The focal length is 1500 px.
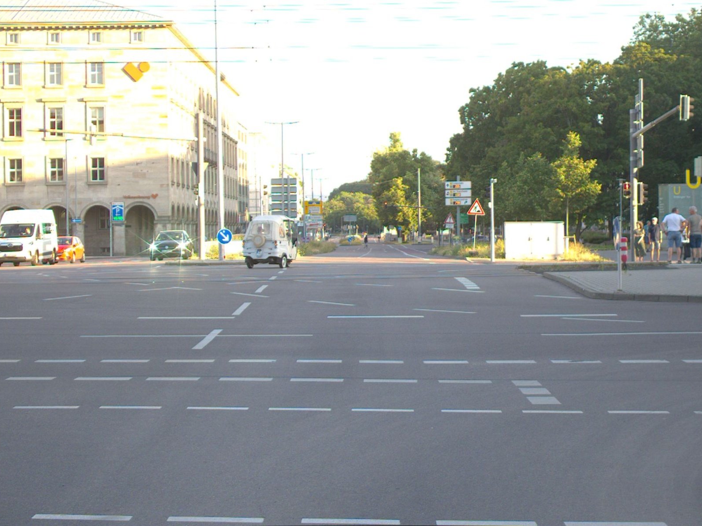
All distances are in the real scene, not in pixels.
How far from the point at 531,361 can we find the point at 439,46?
2043cm

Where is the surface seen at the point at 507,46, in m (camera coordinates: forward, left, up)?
(36.24, -3.78, 5.21)

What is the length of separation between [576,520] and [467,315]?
49.2ft

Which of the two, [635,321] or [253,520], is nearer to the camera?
[253,520]

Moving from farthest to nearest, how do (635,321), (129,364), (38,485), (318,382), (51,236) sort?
(51,236), (635,321), (129,364), (318,382), (38,485)

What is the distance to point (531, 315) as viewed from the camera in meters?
23.1

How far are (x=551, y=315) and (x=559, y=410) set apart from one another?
10.6 m

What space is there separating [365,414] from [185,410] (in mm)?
1467

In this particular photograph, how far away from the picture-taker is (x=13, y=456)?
395 inches

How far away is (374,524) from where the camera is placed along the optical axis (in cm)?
789

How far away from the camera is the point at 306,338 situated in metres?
19.2

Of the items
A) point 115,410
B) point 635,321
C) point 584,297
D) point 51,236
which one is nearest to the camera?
point 115,410

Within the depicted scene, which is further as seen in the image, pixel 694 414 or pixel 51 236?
pixel 51 236

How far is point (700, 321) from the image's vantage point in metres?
21.4

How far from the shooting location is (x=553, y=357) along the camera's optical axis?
55.3 feet

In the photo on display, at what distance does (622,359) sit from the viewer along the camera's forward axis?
16.7 metres

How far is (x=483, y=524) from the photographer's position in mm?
7930

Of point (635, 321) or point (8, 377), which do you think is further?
point (635, 321)

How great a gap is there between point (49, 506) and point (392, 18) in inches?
1249

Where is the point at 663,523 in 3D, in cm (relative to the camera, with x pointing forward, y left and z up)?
(797, -166, -137)

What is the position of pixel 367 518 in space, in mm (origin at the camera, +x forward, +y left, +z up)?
(8049, -91, -1361)

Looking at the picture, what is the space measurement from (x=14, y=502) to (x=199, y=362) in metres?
7.95

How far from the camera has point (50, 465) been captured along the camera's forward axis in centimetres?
970
